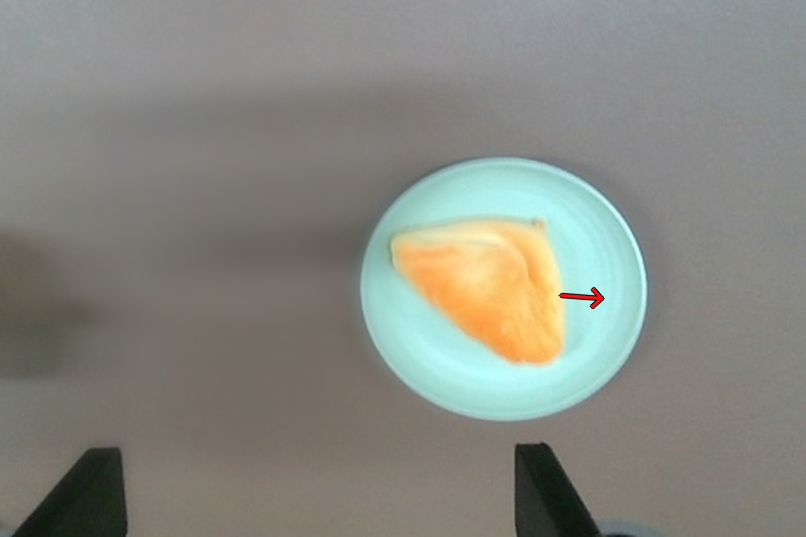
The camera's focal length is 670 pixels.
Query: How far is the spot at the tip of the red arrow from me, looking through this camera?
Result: Approx. 47.6 centimetres.
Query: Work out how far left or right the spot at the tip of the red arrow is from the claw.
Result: Right 17.6 centimetres.
